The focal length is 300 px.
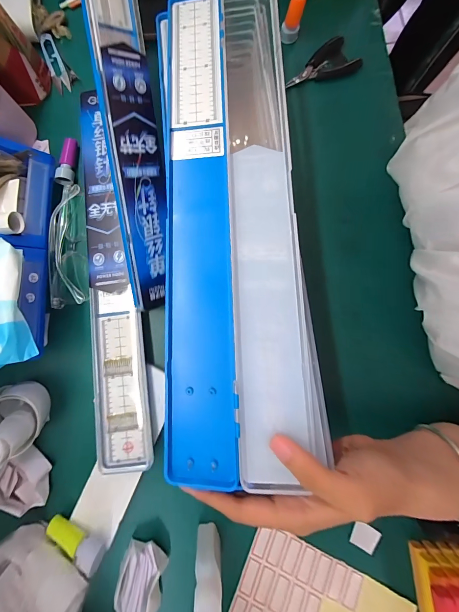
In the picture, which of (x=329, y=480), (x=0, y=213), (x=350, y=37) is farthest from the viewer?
(x=350, y=37)

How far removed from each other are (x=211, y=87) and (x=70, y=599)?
477mm

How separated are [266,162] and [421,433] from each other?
10.65 inches

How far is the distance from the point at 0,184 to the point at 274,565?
477mm

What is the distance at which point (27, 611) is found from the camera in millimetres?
284

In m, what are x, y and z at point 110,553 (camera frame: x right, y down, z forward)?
(-0.124, 0.230, 0.339)

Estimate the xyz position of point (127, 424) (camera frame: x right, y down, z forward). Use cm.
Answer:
(-11.2, 11.3, 32.9)

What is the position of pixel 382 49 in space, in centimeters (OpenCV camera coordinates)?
(19.3, -33.5, 35.6)

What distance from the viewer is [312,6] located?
0.354 metres

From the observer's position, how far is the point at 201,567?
31.0 cm

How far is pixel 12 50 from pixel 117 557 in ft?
1.826

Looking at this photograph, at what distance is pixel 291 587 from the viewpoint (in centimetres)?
36.3

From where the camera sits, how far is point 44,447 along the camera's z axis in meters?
0.346

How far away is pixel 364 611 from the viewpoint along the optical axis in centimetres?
36.8

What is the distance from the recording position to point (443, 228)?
252 millimetres

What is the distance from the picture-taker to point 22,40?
0.259 meters

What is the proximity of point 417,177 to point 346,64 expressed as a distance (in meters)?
0.224

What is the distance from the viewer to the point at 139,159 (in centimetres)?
27.0

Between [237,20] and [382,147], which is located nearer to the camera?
[237,20]

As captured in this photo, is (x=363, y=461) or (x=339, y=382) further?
(x=339, y=382)

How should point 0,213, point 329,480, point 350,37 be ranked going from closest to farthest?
point 329,480 < point 0,213 < point 350,37

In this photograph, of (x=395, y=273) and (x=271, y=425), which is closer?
(x=271, y=425)

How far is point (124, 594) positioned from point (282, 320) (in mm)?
299
